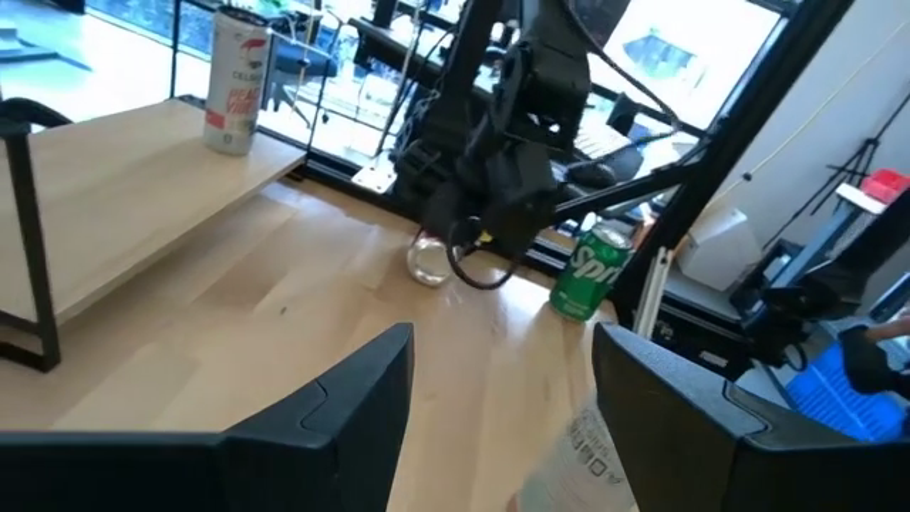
Query: If the white can at (242,43) is struck on the side facing toward the green can at (602,253), which way does it get knocked from the camera's view, left or right?
Result: Left.
Query: Suppose the wrist-camera picture is spun 180 degrees. Of the green can at (602,253) or the white can at (242,43), which ends up closer to the image's top?
Result: The green can.
Query: If the green can at (602,253) is handed over to where the white can at (242,43) sits, which way does it travel in the image, right or left?
Result: Left.
Query: If this photo were rotated 180 degrees, which would then sit nearer the top edge, the white can at (242,43) or the green can at (602,253)?
Result: The green can.
